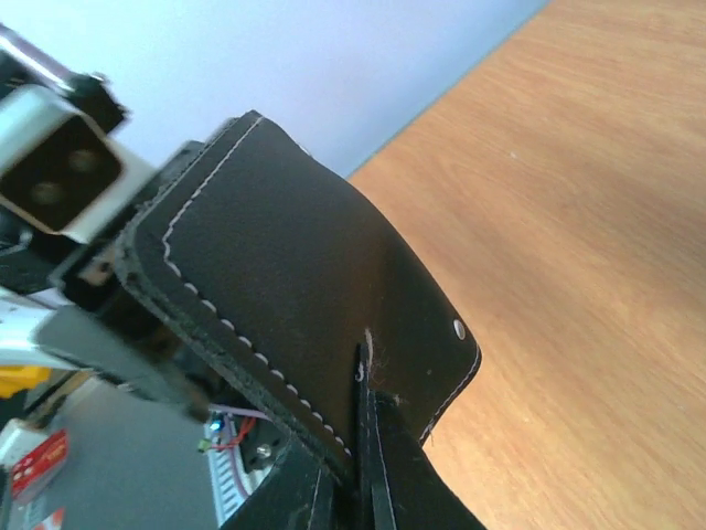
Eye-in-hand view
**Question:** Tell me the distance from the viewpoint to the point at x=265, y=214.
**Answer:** About 9.4 centimeters

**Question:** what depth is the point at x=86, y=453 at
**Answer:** About 68.3 centimeters

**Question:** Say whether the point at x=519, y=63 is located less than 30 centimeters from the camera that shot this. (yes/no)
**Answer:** No

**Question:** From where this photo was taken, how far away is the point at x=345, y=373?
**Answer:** About 9.0 centimeters

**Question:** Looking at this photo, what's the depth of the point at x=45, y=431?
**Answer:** About 77.5 centimeters

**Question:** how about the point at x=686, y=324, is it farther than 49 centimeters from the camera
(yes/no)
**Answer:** No

